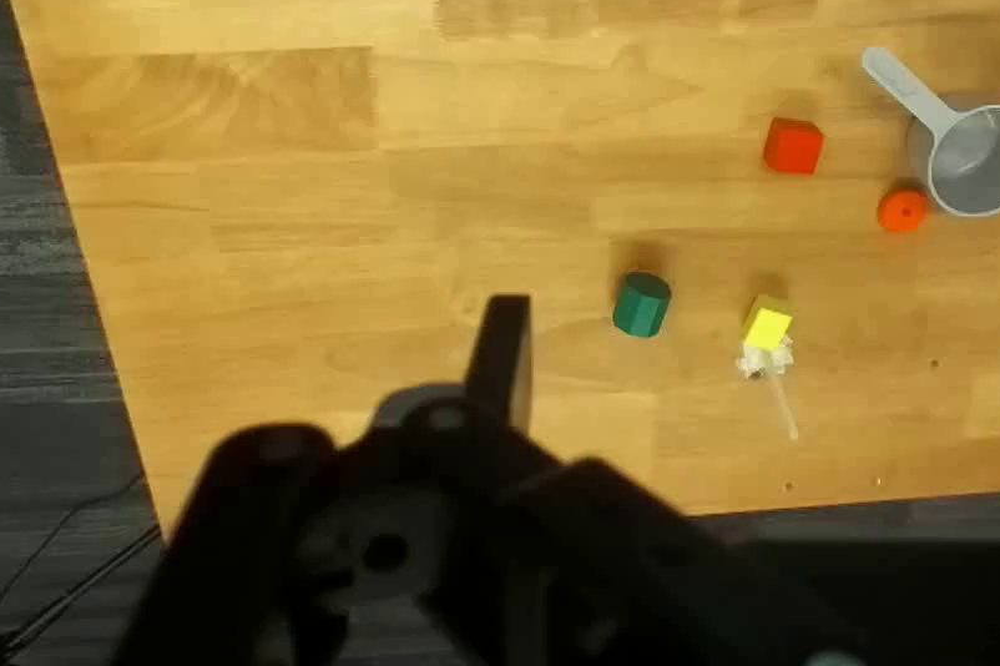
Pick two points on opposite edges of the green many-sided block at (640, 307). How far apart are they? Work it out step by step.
Physical span: about 4.8 cm
Endpoints: (633, 334), (650, 274)
Span in the image = sqrt((650 - 633)^2 + (334 - 274)^2) = 62 px
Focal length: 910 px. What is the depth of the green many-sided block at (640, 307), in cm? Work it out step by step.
Distance = focal length * physical span / span in the image = 910 * 4.8 / 62 = 70.5 cm
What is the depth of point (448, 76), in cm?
65.0
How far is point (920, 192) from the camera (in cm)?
72.6
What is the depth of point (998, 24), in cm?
67.6
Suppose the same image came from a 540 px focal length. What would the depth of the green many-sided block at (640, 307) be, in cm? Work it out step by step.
Distance = focal length * physical span / span in the image = 540 * 4.8 / 62 = 41.8 cm
